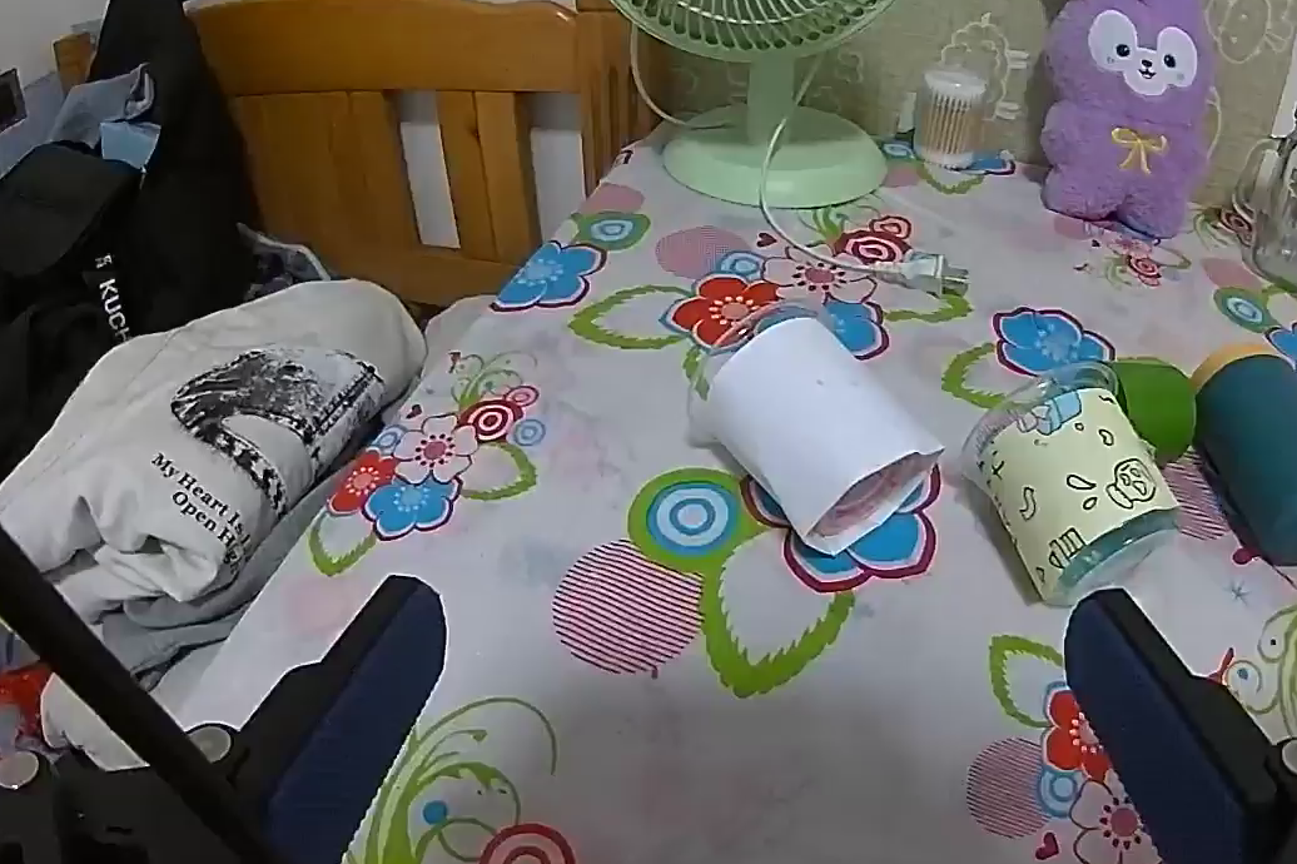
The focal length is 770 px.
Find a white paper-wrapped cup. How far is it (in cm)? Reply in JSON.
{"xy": [815, 431], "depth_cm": 28.0}
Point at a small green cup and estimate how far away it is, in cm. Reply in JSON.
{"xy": [1156, 402], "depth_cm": 31.7}
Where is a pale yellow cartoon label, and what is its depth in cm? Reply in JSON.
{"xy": [1079, 496], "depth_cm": 25.7}
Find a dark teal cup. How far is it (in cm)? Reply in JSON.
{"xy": [1272, 452], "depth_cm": 29.1}
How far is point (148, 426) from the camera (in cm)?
39.7
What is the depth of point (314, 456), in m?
0.47
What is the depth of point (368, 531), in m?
0.30
